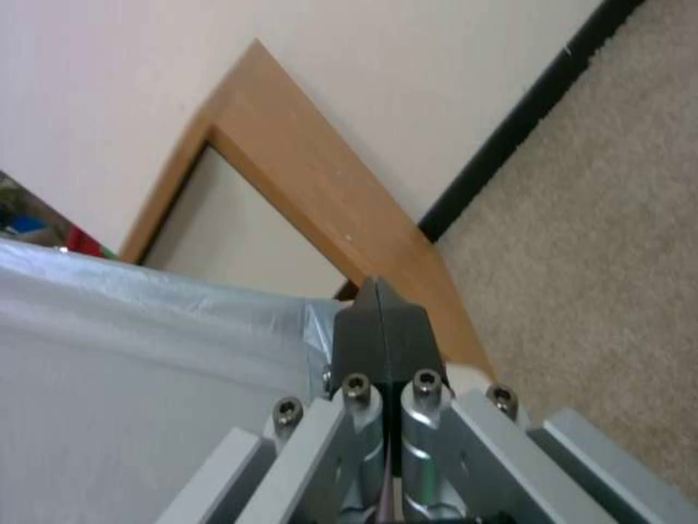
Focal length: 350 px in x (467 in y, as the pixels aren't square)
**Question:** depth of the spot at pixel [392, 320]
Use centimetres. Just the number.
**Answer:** 12.2

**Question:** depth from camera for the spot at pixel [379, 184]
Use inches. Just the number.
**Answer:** 25.6

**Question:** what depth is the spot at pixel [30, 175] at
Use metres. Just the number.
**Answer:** 0.614

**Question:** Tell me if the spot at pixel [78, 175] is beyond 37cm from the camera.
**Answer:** Yes

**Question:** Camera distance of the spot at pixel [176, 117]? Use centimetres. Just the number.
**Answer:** 60.4

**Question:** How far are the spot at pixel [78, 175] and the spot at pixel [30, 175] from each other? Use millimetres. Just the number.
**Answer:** 79

